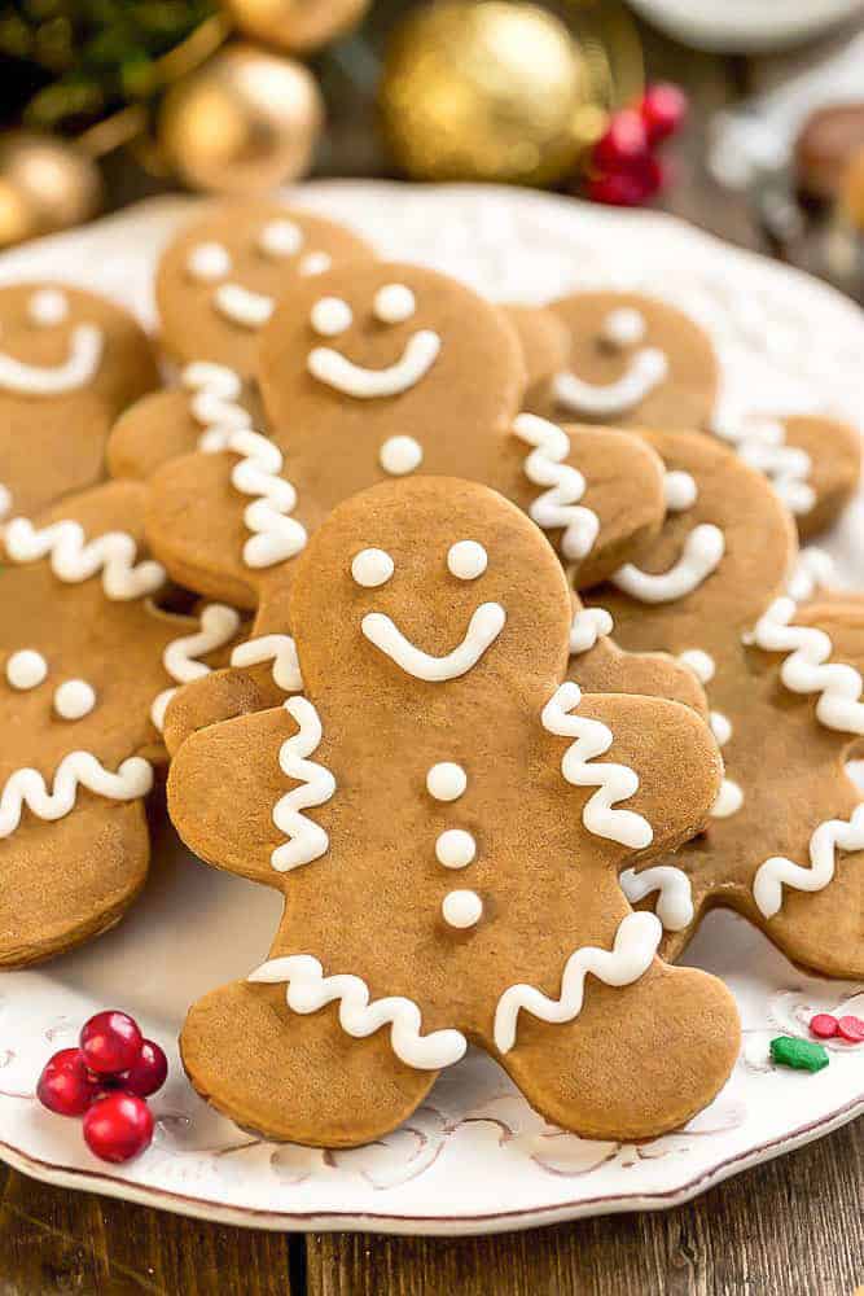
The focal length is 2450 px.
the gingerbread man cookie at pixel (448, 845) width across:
0.074 m
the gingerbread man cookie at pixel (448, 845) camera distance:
0.361 m
